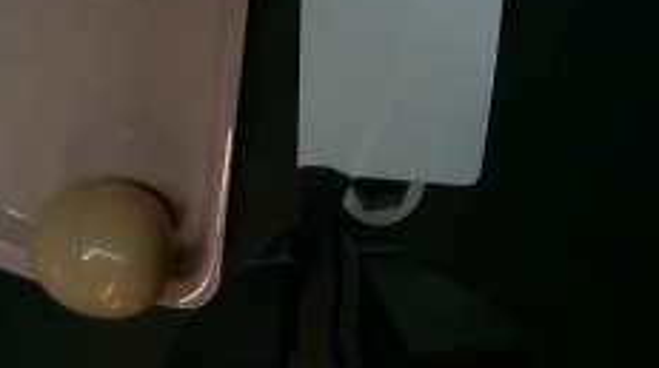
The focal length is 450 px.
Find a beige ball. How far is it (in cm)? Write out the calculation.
Position in the image: (101, 249)
Endpoints: (29, 248), (175, 248)
Span in pixels = 175 - 29 = 146 px
True span ≈ 5.3 cm
Distance from the camera = focal length × true span / span in pixels = 450 × 5.3 / 146 = 16.3 cm
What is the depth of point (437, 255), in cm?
18.5
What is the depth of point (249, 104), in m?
0.172
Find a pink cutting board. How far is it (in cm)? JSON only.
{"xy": [129, 55], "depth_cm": 16.9}
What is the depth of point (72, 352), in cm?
22.9
